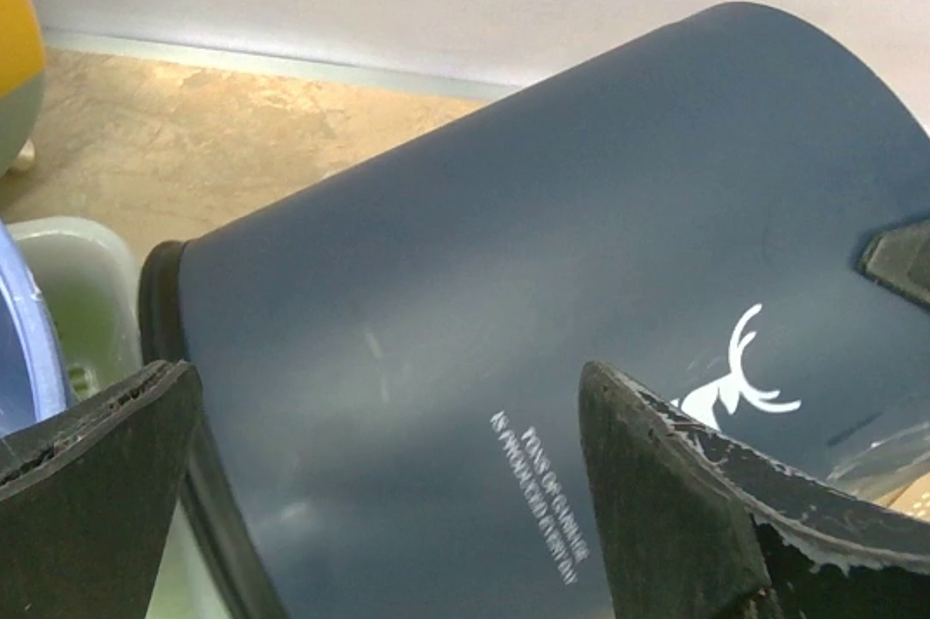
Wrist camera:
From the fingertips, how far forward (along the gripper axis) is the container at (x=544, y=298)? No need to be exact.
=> Around 0.06 m.
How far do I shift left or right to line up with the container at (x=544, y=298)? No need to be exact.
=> Right 0.04 m.
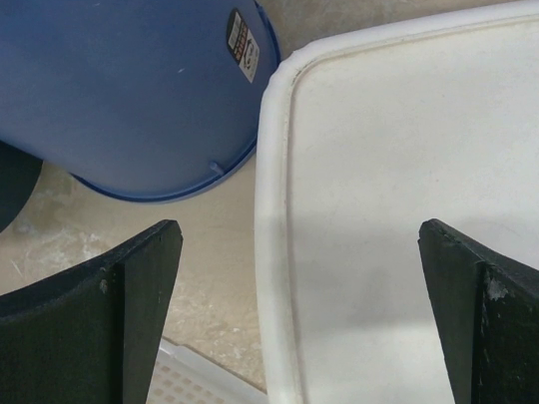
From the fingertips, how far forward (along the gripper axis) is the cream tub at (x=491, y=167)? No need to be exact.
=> Around 0.04 m.
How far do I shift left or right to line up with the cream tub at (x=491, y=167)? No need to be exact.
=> Right 0.08 m.
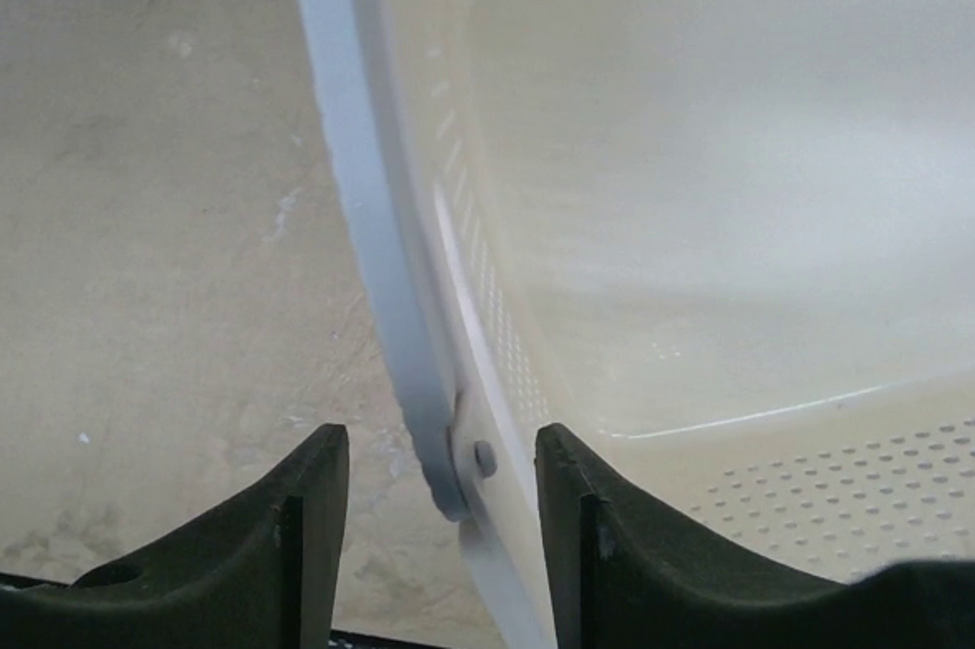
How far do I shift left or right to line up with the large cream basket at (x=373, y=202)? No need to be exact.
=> Left 0.01 m.
